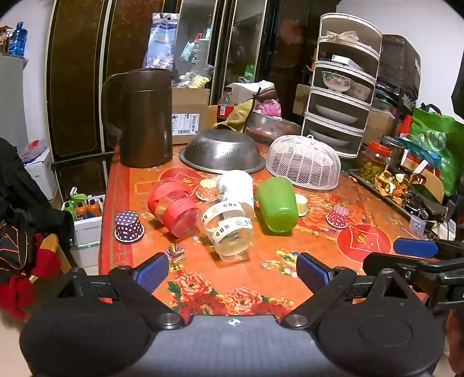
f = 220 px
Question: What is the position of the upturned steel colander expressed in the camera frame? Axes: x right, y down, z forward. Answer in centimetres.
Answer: (-2.5, -14.1, 55.7)

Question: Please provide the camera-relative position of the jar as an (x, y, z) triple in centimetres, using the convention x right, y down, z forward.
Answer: (47.0, -15.3, 58.7)

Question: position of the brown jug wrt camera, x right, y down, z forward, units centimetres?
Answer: (-21.9, -21.7, 47.6)

